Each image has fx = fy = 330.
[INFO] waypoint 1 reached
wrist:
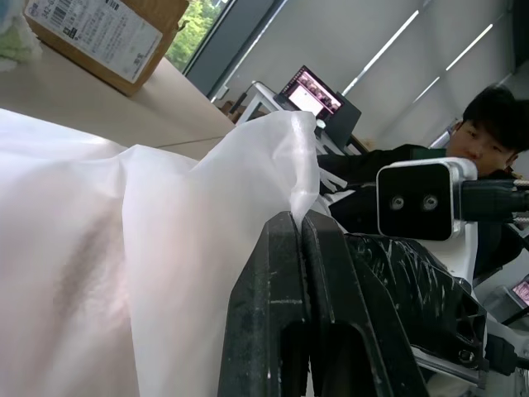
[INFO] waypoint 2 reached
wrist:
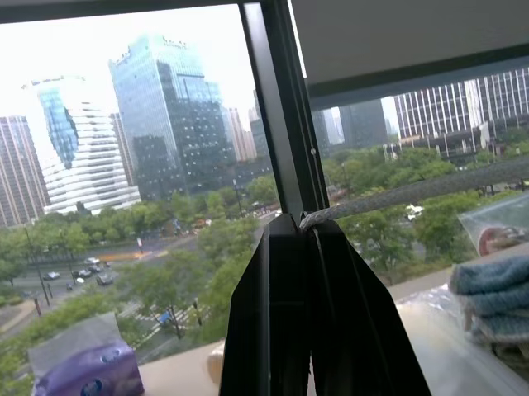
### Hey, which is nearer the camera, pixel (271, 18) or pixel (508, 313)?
pixel (508, 313)

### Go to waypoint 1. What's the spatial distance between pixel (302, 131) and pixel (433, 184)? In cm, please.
8.2

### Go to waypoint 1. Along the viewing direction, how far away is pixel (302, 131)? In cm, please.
10.9

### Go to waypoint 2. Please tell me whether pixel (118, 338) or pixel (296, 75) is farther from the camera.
pixel (296, 75)

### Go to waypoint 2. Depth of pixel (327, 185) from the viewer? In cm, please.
87.6

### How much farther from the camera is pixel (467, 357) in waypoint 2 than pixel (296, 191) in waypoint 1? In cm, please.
25.7

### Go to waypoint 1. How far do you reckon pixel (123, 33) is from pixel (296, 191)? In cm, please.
36.0

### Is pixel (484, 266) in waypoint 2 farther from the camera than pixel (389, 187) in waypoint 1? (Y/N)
Y

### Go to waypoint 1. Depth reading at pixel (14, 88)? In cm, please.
26.8

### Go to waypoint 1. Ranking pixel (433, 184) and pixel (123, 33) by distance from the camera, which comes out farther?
pixel (123, 33)

